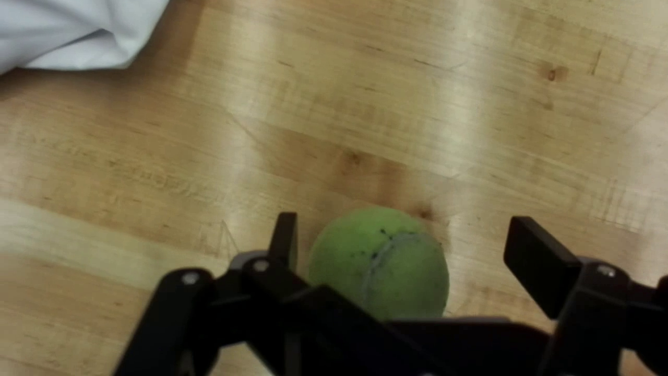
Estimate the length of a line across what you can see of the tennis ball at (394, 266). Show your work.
Real span ≈ 6.4 cm
Edges: (322, 229), (448, 294)
Span in pixels = √((448 - 322)² + (294 - 229)²) = 142 px
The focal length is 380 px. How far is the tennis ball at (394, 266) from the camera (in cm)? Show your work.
Depth = focal length × real span / span in pixels = 380 × 6.4 / 142 = 17.1 cm
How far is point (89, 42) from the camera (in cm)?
19.7
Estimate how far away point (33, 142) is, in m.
0.207
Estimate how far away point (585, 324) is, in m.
0.085
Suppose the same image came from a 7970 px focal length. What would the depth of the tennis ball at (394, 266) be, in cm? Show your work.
Depth = focal length × real span / span in pixels = 7970 × 6.4 / 142 = 359.2 cm
